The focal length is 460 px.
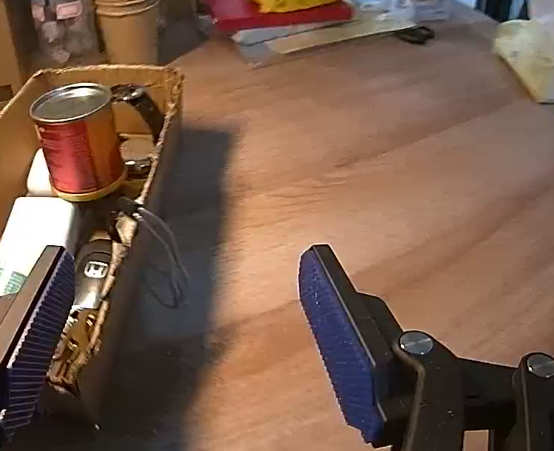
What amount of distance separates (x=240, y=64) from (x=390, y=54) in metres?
0.187

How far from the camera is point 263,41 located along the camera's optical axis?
52.3 centimetres

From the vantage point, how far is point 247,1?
0.524 meters

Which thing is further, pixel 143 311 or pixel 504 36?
pixel 504 36

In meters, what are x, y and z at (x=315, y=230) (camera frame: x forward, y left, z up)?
(0.328, -0.028, -0.004)

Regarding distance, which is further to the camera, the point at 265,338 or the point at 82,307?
the point at 265,338

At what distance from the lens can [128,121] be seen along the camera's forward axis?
0.374 meters

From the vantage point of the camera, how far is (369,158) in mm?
386

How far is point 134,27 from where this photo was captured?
41.1 cm

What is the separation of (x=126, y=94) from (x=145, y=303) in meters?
0.152

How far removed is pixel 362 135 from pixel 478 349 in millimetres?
221

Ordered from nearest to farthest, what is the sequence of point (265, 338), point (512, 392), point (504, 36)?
point (512, 392) → point (265, 338) → point (504, 36)

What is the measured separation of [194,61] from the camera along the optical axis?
487mm

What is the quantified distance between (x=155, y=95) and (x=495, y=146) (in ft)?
1.055

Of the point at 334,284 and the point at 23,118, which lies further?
the point at 23,118

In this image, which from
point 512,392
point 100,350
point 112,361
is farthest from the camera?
point 112,361

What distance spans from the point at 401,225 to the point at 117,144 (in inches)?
8.38

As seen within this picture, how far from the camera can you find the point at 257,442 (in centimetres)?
22.4

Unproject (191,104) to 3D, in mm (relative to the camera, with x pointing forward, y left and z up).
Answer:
(429, 83, 118)

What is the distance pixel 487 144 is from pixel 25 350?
1.389ft

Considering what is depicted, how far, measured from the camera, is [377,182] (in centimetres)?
36.5

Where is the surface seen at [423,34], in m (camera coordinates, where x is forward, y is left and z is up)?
(0.550, -0.205, 0.241)

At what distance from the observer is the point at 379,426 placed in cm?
7.6
